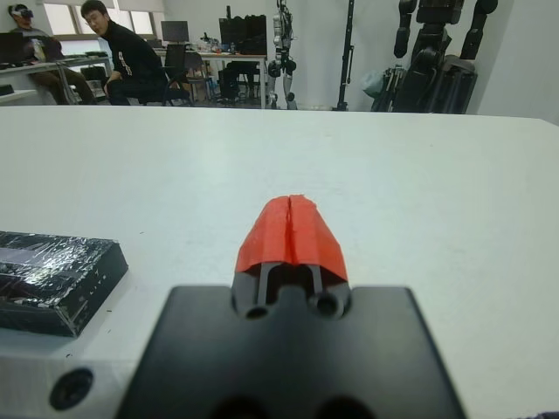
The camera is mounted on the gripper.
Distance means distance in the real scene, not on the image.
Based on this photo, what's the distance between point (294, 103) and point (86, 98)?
approximately 1.842 m
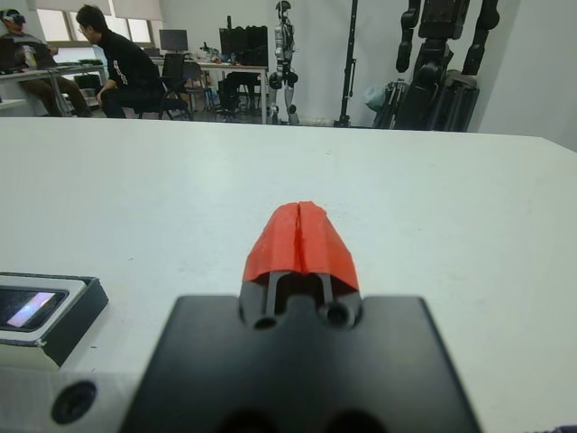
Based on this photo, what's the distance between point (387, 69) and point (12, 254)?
approximately 2.574 m
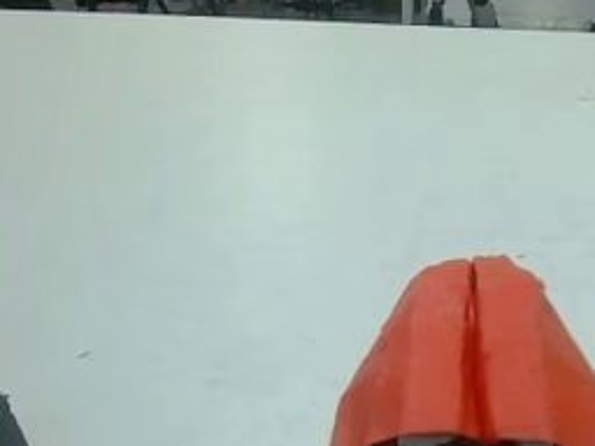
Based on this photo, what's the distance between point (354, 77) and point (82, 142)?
approximately 0.179 m
